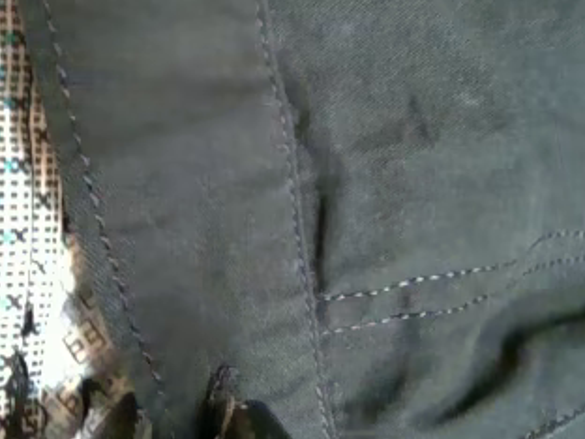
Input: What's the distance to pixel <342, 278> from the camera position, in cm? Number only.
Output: 12.1
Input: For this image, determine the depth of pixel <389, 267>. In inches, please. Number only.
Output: 5.0
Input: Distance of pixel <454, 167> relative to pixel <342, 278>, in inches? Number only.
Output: 1.3
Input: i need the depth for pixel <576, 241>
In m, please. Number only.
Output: 0.160
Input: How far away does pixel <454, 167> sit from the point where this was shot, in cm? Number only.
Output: 13.2
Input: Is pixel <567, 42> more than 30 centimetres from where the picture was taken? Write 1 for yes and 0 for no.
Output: 0
